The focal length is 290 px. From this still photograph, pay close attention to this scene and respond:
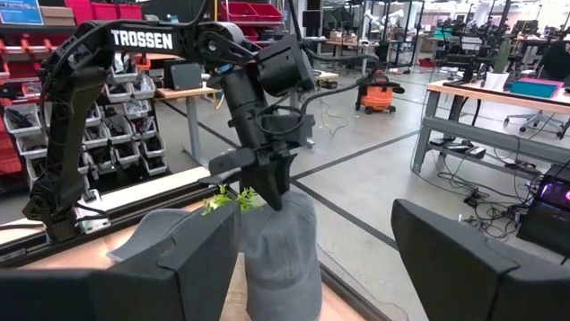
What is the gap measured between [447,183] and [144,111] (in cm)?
264.4

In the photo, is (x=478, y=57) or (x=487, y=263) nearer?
(x=487, y=263)

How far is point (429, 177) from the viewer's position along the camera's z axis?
270.6 centimetres

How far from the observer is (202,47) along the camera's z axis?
1.275 feet

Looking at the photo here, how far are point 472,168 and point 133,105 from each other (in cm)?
313.8

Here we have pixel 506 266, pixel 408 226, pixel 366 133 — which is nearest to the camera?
pixel 506 266

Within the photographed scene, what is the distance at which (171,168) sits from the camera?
2.662 m

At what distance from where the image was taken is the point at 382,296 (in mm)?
1519

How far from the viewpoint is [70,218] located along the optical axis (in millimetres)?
605

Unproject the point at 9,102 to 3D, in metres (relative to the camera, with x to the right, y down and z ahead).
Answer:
(-1.624, -0.338, 1.679)

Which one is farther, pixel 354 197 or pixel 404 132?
pixel 404 132

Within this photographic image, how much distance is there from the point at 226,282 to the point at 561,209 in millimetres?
2431

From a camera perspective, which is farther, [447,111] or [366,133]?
[366,133]

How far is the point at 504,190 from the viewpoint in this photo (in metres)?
2.493

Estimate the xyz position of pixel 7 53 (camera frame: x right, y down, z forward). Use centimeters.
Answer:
(-151.3, -58.2, 155.8)

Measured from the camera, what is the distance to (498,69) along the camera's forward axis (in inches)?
85.22

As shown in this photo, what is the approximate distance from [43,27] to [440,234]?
7.433 ft

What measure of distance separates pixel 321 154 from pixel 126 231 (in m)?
2.622

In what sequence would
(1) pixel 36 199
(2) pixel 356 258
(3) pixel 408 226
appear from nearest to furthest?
(3) pixel 408 226 < (1) pixel 36 199 < (2) pixel 356 258

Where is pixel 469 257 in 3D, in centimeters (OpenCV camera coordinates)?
(4.2, 2.2, 6.5)

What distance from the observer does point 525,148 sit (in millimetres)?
2047

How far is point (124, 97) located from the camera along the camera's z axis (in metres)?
2.052

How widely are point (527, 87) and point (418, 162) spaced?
3.357 feet
